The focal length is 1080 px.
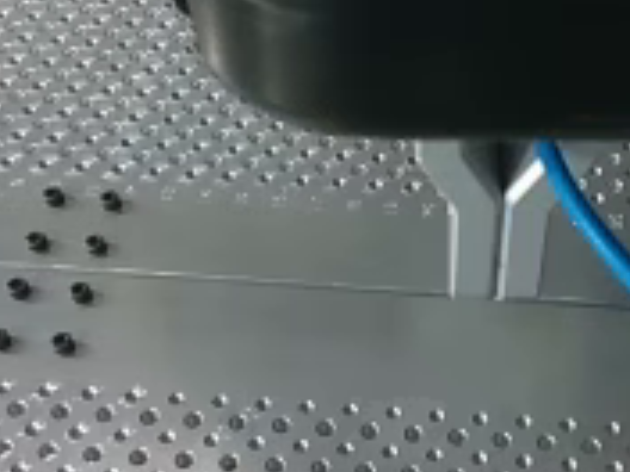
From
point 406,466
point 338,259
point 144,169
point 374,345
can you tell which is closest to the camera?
point 406,466

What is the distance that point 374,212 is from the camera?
573 mm

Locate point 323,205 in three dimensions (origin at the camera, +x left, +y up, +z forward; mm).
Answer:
(-5, 16, 579)

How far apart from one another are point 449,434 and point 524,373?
49mm

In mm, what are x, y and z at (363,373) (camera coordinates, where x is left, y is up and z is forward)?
(-23, -65, 510)

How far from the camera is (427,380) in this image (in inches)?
19.94

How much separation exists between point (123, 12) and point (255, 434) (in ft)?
1.026

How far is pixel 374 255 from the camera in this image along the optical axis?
0.555 m

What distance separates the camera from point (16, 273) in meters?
0.560

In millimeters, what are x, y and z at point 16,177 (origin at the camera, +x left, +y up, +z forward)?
(159, 32, 602)

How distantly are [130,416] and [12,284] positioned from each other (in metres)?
0.100

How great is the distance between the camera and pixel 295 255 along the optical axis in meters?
0.557

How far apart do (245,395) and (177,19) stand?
0.901ft

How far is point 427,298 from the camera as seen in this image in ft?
1.760

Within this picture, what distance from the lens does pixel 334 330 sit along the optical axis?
20.75 inches

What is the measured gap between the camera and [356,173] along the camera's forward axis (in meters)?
0.592

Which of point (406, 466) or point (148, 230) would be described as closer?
point (406, 466)

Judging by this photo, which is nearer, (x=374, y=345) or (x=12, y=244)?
(x=374, y=345)

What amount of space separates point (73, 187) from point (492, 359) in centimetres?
24.3

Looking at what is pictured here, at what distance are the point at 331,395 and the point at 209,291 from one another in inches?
3.39

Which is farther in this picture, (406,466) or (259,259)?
(259,259)

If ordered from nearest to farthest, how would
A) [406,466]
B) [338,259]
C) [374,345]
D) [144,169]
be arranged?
[406,466] → [374,345] → [338,259] → [144,169]

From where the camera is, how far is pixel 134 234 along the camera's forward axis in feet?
1.876
